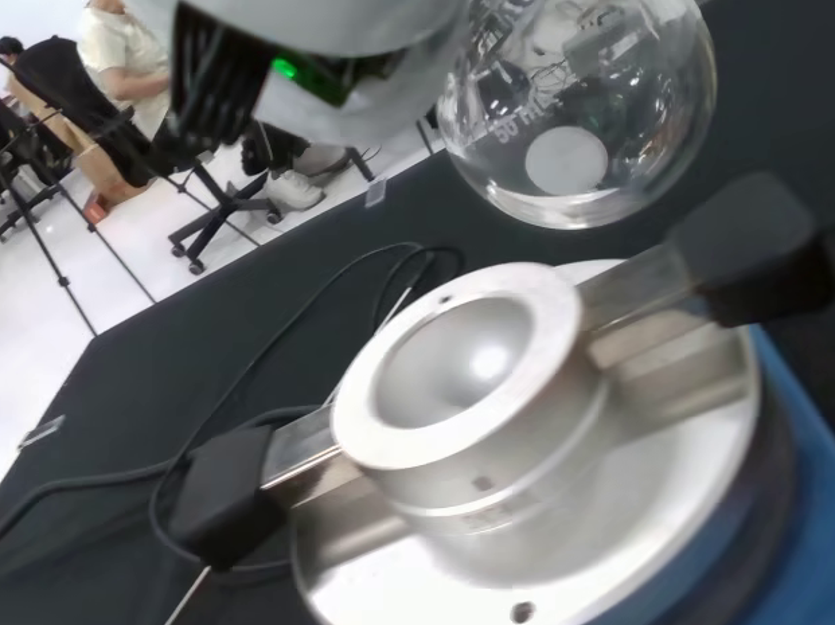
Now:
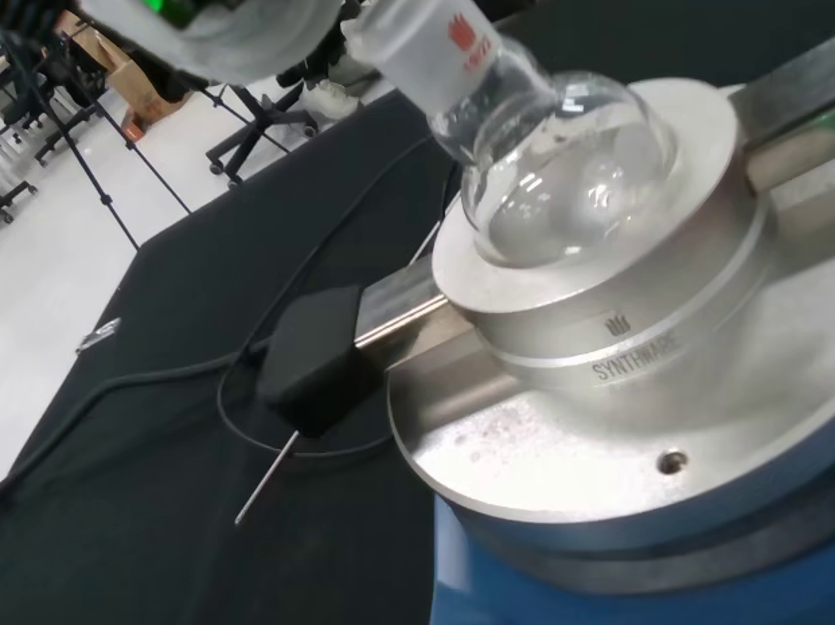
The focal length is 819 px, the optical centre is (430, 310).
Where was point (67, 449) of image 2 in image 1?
[1, 552]
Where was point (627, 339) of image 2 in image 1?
[490, 495]
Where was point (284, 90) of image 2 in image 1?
[249, 179]
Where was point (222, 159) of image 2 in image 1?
[184, 242]
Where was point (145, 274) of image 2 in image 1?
[92, 371]
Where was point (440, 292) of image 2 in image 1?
[336, 442]
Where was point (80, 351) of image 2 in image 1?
[22, 447]
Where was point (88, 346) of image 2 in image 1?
[30, 442]
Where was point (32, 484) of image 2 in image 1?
out of view
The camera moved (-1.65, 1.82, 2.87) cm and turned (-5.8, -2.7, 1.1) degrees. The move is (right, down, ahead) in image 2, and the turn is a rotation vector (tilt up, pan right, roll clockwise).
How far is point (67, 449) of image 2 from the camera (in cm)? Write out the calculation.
Match in image 1: (1, 552)
Lens distortion: small
Corrected for the turn = (1, 552) rotated by (5.8, 2.7, -1.1) degrees = (62, 467)
Shift in y = 467 - 449 = 18 px
Pixels from centre = 467 - 310 = 157 px
Depth = (focal length * move down - pixels from centre * move ahead) / shift = (819 * 1.82 - 157 * 2.87) / 18 = (1490.58 - 450.59) / 18 = 1039.99 / 18 = 57.8 cm
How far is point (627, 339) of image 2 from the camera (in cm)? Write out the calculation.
Match in image 1: (490, 495)
Lens distortion: small
Corrected for the turn = (490, 495) rotated by (5.8, 2.7, -1.1) degrees = (530, 409)
Shift in x = 530 - 627 = -97 px
Pixels from centre = 530 - 430 = 100 px
Depth = (focal length * move right - pixels from centre * move ahead) / shift = (819 * (-1.65) - 100 * 2.87) / (-97) = (-1351.35 - 287) / (-97) = -1638.35 / (-97) = 16.9 cm
